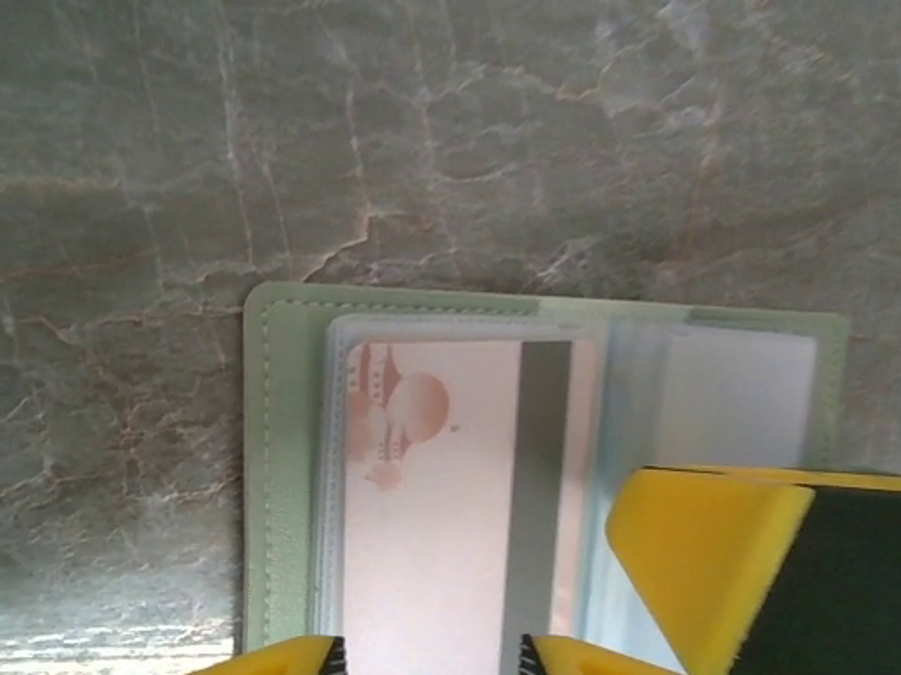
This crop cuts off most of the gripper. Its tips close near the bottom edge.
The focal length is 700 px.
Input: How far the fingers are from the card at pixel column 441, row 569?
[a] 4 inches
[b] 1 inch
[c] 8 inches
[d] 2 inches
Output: d
